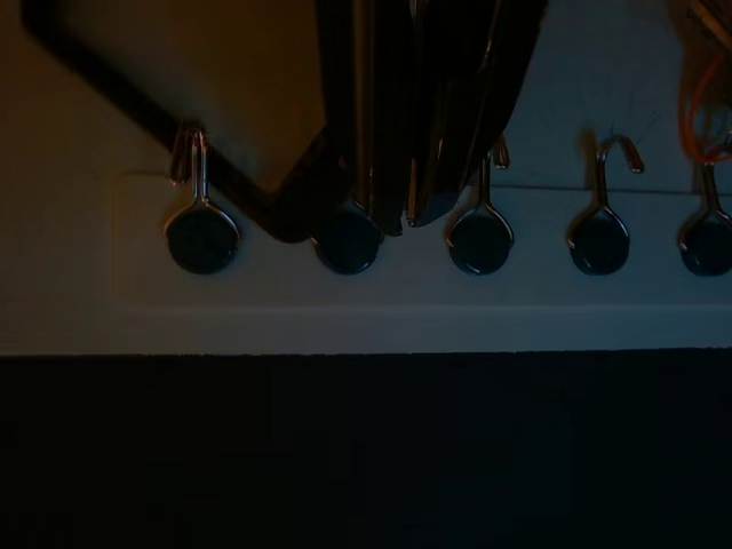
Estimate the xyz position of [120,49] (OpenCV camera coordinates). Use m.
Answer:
(-0.068, -0.064, 0.124)

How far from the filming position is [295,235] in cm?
13.3

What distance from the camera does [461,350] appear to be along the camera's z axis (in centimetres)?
14.3

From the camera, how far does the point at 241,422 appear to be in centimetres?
13.8

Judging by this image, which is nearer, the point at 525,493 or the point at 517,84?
the point at 517,84

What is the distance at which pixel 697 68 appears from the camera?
14.6 centimetres

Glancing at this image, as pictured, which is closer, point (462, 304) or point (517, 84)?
point (517, 84)

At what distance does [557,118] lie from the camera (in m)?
0.142

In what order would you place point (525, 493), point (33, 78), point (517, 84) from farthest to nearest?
point (525, 493), point (33, 78), point (517, 84)

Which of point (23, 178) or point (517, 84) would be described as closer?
point (517, 84)

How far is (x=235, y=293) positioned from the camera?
0.439 ft

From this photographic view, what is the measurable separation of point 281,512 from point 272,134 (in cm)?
11.6

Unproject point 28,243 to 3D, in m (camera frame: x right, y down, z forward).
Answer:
(-0.095, -0.011, 0.127)

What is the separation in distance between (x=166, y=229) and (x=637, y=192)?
14.7 cm

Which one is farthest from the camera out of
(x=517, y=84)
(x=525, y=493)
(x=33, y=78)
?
(x=525, y=493)

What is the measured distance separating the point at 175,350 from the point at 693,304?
0.168 m

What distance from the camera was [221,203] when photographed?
0.131m

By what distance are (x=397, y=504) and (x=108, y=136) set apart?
0.463 feet

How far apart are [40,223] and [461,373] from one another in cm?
13.1

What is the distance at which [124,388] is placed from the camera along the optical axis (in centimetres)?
13.3

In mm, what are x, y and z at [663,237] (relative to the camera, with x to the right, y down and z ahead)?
(98, -14, 148)

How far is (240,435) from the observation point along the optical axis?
0.453 ft
